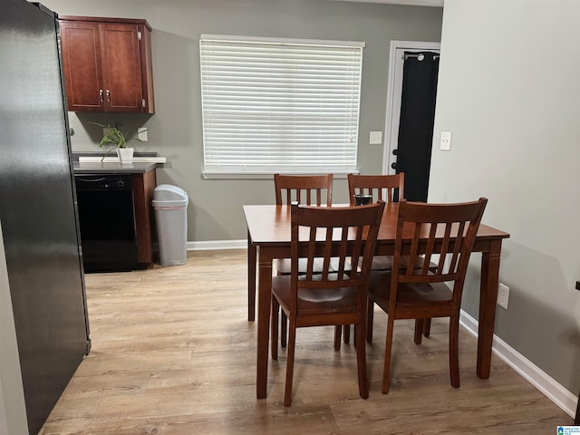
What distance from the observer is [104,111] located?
3.57 metres

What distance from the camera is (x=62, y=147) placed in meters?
1.94

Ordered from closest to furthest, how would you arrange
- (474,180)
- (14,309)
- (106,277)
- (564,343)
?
(14,309) → (564,343) → (474,180) → (106,277)

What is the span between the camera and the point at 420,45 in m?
4.14

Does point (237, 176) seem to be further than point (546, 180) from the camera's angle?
Yes

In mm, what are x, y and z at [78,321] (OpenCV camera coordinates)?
(-1145, 562, 2137)

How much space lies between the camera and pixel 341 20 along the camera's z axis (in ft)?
13.1

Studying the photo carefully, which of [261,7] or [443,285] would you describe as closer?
[443,285]

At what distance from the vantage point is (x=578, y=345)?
180 centimetres

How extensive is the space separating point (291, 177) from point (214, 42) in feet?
6.52

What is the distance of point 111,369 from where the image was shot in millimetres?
2123

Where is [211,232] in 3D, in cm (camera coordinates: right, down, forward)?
(-84, 16, 424)

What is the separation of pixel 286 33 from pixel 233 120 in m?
1.01

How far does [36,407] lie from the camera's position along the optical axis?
5.35 feet

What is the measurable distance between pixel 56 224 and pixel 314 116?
2908 mm

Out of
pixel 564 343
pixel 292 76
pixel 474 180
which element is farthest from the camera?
pixel 292 76

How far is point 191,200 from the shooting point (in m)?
4.14

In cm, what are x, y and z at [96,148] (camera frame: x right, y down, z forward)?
(-190, -68, 388)

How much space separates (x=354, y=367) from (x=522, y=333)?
36.4 inches

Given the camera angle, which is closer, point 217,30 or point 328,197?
point 328,197

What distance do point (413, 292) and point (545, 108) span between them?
1.12m

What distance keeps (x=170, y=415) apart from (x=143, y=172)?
217 centimetres

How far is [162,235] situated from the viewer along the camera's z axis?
3656 mm
